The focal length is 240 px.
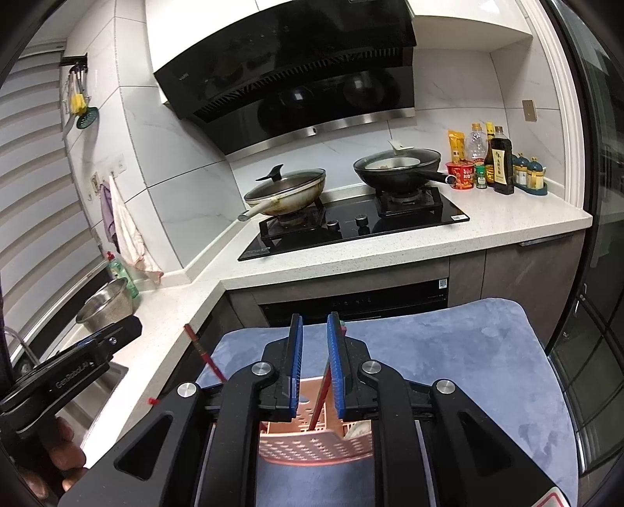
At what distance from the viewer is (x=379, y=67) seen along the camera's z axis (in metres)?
0.65

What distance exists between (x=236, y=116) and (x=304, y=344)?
90.5 cm

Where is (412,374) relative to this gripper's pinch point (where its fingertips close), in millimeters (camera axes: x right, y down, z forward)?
(160, 146, 212)

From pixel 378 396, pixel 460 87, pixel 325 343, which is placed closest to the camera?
pixel 378 396

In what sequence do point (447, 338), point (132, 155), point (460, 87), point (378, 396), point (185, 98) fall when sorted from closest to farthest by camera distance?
point (378, 396)
point (447, 338)
point (132, 155)
point (185, 98)
point (460, 87)

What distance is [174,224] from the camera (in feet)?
2.36

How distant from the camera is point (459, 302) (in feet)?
2.12

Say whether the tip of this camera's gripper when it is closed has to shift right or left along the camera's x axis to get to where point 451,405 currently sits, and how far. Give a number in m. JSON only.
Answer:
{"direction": "right", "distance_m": 0.040}

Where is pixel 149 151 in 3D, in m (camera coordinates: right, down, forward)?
(-0.547, -0.369, 0.601)

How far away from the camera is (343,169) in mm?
1054

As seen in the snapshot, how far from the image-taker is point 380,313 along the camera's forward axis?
0.70 meters

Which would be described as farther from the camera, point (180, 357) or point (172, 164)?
point (172, 164)

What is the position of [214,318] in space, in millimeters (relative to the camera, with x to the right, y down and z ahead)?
(-294, 165, 662)

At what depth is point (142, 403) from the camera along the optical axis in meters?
0.34

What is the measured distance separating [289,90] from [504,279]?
39.74 inches

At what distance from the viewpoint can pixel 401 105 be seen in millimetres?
788

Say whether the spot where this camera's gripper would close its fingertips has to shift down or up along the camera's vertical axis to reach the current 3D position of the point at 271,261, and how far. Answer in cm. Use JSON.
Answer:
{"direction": "up", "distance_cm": 3.8}

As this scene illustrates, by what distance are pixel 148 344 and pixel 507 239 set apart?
1006 mm

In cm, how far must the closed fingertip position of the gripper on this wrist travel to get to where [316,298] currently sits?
58.5

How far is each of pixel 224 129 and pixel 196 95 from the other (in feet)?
0.80

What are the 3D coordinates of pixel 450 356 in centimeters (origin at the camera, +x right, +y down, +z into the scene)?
(23.2, 16.0, 34.0)

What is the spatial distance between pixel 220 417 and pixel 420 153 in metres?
0.90

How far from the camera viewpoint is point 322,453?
0.22 meters

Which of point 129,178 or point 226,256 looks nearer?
point 129,178

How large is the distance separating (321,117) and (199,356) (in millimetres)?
961

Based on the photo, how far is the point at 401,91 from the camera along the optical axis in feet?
2.39

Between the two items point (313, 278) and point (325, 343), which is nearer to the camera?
point (325, 343)
